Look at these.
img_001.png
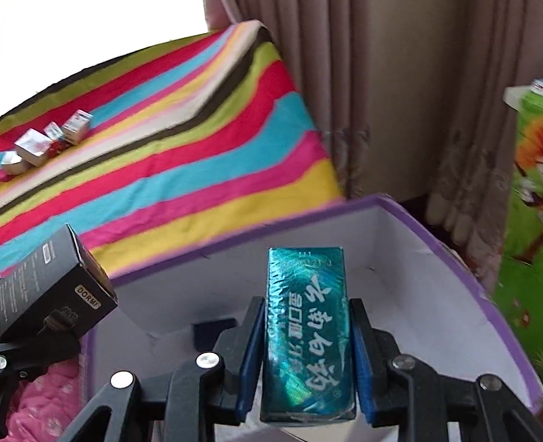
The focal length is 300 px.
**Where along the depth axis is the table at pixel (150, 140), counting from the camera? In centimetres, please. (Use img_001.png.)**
44.6

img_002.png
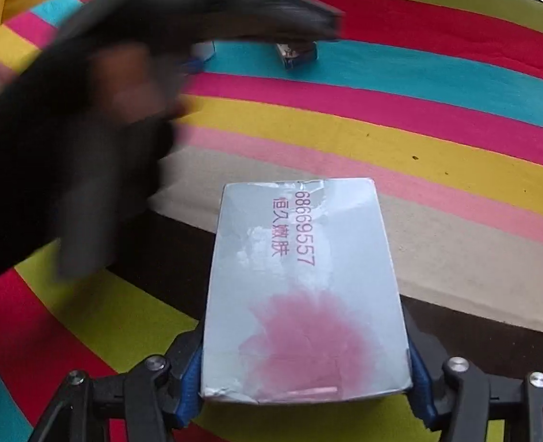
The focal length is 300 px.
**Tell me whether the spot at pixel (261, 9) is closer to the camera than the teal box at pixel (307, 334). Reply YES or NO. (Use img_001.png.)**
NO.

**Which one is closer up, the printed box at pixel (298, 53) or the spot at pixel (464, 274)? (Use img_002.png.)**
spot at pixel (464, 274)

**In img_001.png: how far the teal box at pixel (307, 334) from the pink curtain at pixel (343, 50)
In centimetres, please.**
63.5

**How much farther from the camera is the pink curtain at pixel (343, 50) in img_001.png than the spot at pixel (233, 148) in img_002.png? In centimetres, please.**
35.6

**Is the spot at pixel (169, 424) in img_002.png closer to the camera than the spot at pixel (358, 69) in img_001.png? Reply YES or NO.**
YES.

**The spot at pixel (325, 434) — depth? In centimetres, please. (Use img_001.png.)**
19.6

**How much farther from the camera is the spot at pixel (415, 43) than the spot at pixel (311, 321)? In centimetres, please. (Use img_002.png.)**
15.0

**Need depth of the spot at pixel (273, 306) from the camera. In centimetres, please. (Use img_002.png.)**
9.1

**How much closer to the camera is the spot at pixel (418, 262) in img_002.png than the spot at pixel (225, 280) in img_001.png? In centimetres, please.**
14.8

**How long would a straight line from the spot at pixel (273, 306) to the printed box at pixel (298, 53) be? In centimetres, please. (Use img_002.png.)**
23.9

